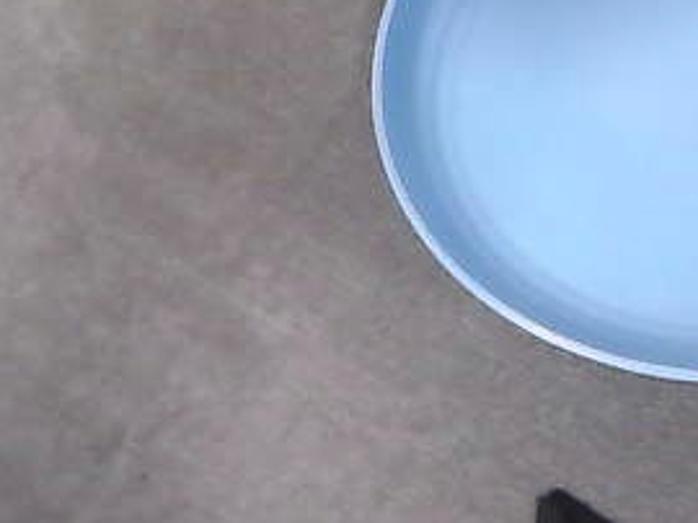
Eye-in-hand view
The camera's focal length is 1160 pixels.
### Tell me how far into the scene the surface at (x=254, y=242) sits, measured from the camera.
About 387 millimeters.

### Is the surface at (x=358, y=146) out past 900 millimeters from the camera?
No.

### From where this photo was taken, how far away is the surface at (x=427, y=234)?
About 346 millimeters.

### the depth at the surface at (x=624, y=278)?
About 347 millimeters.

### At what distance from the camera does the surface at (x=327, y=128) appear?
About 396 millimeters.

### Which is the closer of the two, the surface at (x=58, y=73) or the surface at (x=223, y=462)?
The surface at (x=223, y=462).

